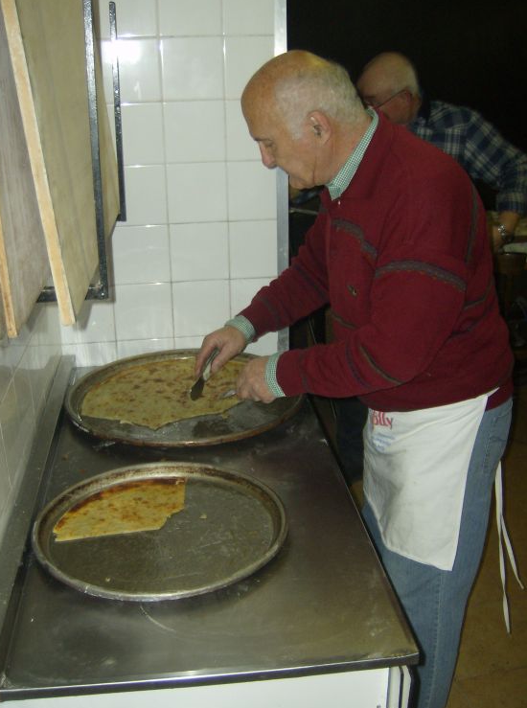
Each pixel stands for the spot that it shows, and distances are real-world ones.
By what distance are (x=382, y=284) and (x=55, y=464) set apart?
76cm

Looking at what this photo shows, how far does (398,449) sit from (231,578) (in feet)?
1.84

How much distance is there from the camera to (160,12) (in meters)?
1.77

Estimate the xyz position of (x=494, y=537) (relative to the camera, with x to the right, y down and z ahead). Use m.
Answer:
(0.90, 0.71, 2.64)

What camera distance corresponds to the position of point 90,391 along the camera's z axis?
1714 mm

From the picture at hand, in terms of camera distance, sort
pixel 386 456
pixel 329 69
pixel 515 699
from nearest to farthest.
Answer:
pixel 329 69, pixel 386 456, pixel 515 699

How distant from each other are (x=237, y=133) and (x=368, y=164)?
2.47 ft

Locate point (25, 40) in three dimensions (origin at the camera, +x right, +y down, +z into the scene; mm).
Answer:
(-266, -350, 758)

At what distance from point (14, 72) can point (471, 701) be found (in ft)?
6.39

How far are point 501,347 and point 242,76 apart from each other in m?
1.03

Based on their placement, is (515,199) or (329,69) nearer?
(329,69)

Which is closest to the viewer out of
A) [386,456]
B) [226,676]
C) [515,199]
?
[226,676]

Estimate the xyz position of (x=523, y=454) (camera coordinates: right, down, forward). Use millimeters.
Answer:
(1236, 478, 3225)

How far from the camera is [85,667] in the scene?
897 mm

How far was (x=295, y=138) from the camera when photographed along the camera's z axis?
126 cm

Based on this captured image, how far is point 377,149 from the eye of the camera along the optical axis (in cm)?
125

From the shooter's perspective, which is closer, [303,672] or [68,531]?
[303,672]

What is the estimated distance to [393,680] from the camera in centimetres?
96

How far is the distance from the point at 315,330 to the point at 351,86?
2.32m

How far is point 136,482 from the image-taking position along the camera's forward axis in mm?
1337

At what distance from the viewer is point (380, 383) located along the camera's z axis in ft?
4.06

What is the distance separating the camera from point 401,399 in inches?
54.7

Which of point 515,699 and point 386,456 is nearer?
point 386,456
